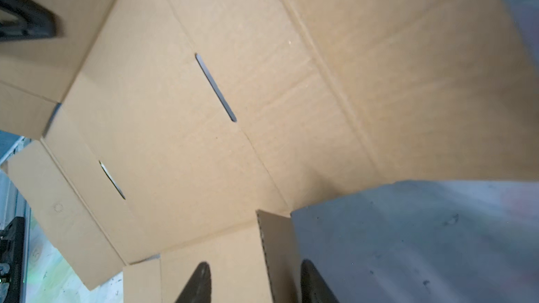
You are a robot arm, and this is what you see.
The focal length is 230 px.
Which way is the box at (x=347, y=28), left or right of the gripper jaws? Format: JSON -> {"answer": "right"}
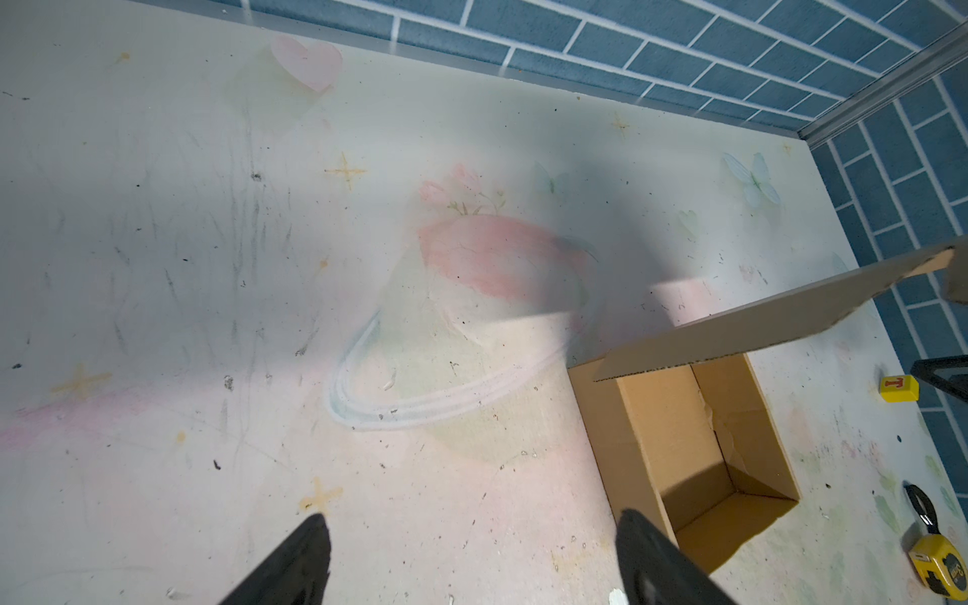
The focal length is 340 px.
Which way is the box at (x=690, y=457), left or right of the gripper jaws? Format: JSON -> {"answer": "right"}
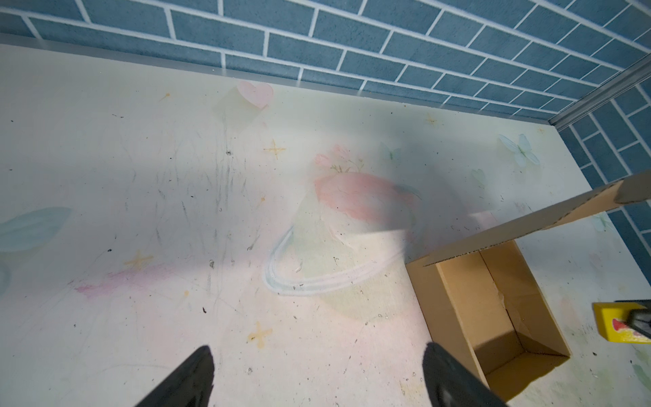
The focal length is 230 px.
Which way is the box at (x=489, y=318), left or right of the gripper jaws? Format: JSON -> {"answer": "right"}
